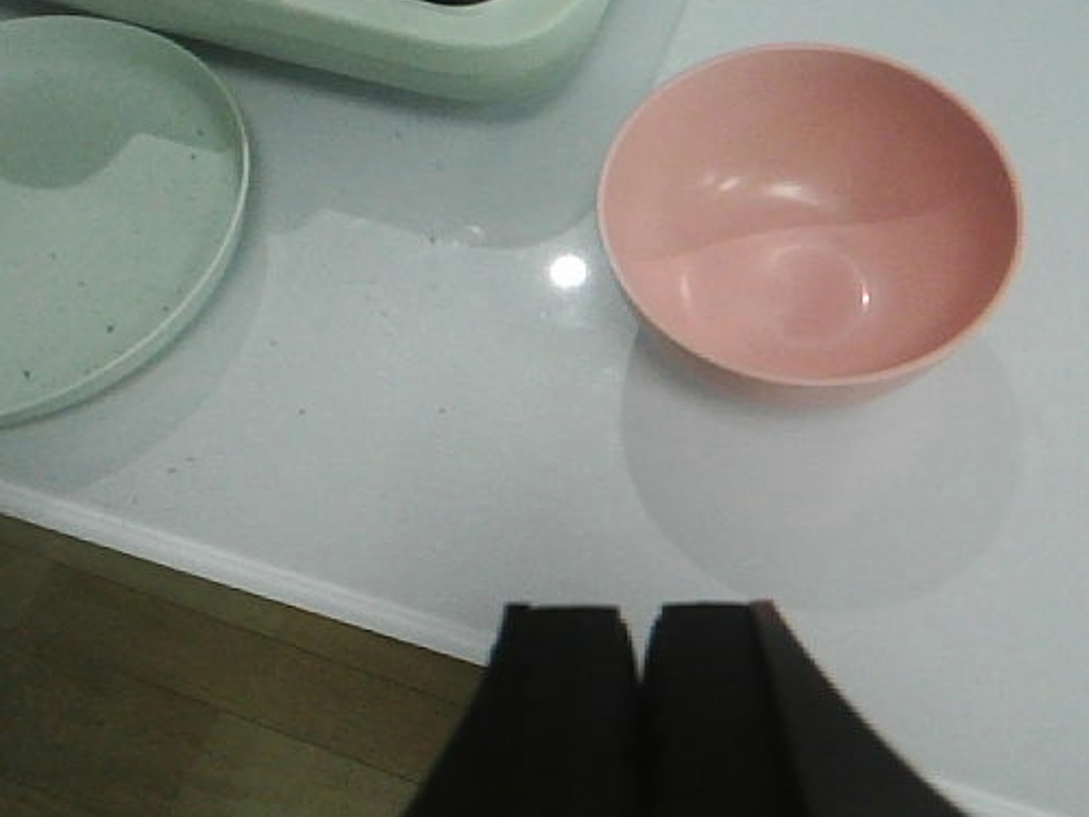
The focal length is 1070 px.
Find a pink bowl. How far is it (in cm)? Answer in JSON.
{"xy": [809, 208], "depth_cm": 39.1}
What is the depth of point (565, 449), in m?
0.367
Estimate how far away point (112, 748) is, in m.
1.107
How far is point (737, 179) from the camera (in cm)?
38.7
